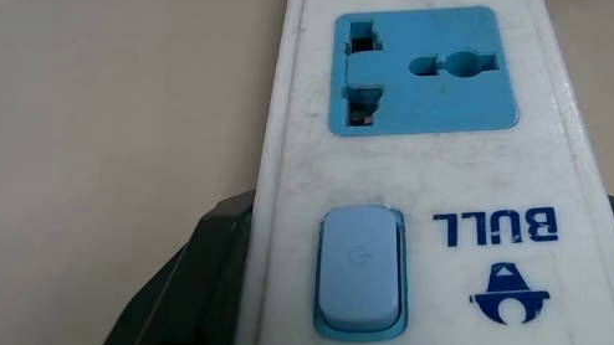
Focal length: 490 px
[request] How much is the width of the blue switch? (Unit: cm)
[reply] 1.2 cm
[request] Give the true size of the blue switch along its longest axis. (Unit: cm)
[reply] 1.9 cm
